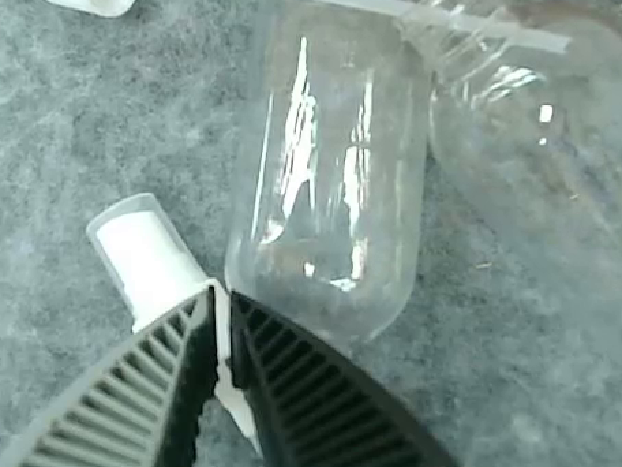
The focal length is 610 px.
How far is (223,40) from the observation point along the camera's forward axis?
163mm

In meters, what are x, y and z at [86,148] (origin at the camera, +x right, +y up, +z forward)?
(-0.058, 0.022, 0.156)

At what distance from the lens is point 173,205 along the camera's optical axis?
0.507 ft

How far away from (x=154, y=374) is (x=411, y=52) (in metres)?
0.10

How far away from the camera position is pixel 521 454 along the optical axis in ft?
0.47

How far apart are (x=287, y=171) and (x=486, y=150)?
0.05 meters

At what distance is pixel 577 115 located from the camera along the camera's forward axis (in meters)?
0.16

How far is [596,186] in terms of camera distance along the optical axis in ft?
0.51

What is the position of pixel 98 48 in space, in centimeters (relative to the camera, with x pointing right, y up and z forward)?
(-5.6, 4.9, 16.1)

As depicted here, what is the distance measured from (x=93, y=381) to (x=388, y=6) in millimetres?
102

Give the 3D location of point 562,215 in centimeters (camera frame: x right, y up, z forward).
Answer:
(6.1, 0.4, 15.3)

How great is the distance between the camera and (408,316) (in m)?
0.15

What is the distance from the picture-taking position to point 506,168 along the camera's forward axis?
15.3cm

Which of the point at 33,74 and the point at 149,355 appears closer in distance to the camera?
the point at 149,355

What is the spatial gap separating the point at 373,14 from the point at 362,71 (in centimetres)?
1.5

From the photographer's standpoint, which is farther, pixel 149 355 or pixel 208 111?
pixel 208 111

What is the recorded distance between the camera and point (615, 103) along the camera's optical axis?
0.16 m

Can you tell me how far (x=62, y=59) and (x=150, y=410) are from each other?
0.10 metres

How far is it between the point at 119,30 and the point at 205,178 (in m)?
0.05

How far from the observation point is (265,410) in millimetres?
100
